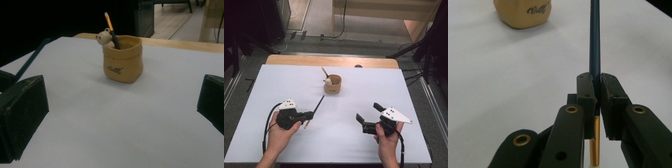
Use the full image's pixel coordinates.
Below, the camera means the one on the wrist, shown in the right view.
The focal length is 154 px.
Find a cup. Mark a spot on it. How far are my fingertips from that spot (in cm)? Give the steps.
Where the fingertips would meet: pixel (593, 87), depth ≈ 11.2 cm
Cup: pixel (523, 12), depth ≈ 21.1 cm
Forward = object depth - fingertip depth = 21.1 - 11.2 = 9.9 cm
Right of the fingertips ≈ -8.9 cm
Down from the fingertips ≈ -10.2 cm
Distance = sqrt(forward^2 + right^2 + down^2) = sqrt(9.9^2 + (-8.9)^2 + (-10.2)^2) = 16.8 cm
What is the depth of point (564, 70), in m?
0.22
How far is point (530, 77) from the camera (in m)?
0.19
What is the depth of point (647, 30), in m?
0.36
